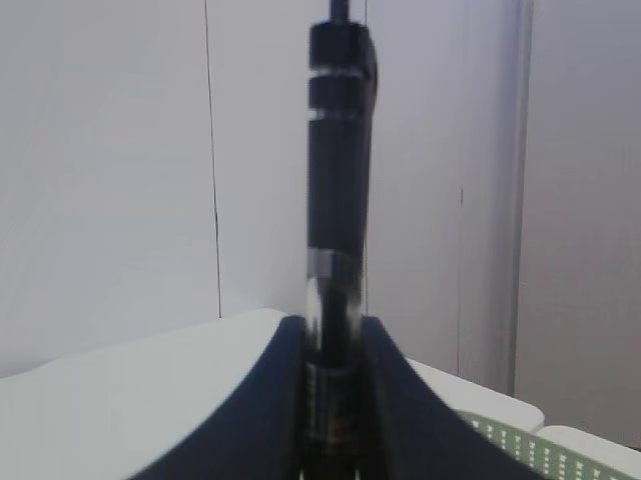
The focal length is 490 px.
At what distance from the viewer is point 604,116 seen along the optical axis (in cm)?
143.0

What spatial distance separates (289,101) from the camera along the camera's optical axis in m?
0.99

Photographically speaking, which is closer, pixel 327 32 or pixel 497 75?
pixel 327 32

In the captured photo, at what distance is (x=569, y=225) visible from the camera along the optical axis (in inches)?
59.26

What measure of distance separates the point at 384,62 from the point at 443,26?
243 mm

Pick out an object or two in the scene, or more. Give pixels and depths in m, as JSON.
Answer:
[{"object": "dark pen", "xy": [339, 200], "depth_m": 0.084}]

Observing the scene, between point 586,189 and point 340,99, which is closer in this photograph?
point 340,99

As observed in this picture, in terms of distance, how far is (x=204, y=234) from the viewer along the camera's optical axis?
90.6 cm

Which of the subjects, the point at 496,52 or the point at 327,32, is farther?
the point at 496,52

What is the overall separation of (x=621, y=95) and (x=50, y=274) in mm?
1488

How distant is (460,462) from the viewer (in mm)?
64

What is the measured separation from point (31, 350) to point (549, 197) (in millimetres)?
1395

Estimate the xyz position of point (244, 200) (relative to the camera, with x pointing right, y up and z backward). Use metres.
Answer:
(-0.149, 0.045, -0.950)

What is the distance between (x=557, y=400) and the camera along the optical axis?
5.219 feet

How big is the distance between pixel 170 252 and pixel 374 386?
0.83 m

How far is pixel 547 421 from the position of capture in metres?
1.61

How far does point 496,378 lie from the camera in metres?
1.62

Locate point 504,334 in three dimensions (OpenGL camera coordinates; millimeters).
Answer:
(597, -364, -1620)
